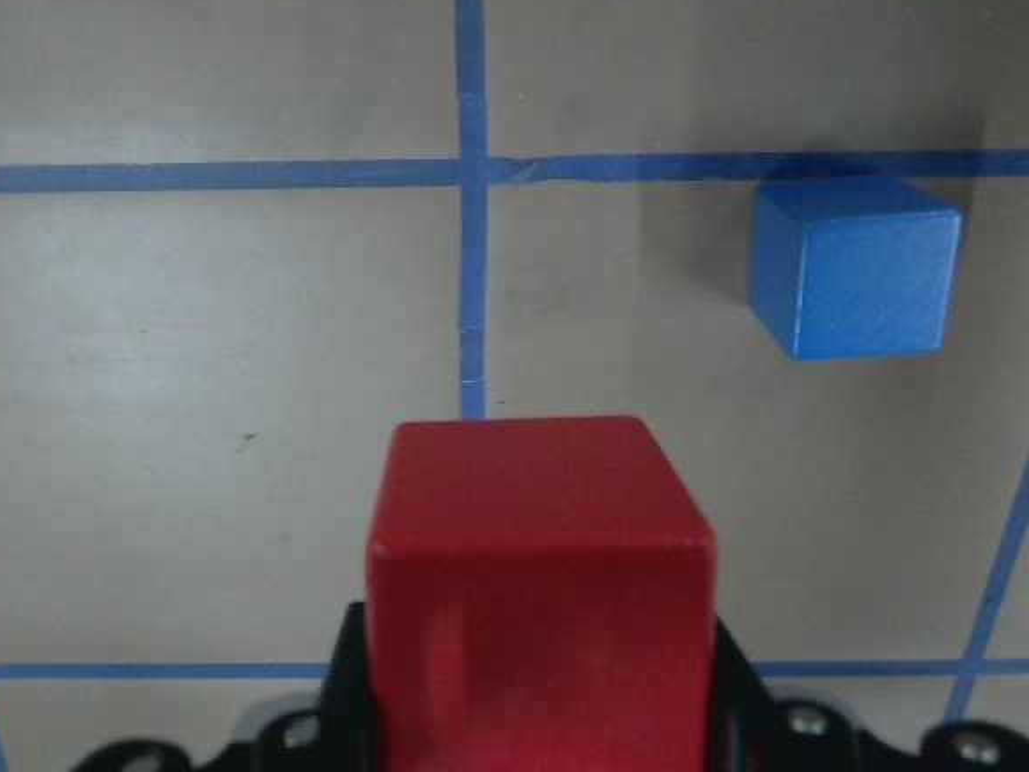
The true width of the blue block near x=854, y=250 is 6.4 centimetres.
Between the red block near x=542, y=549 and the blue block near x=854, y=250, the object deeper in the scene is the blue block.
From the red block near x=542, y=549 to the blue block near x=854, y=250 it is 18.7 centimetres.
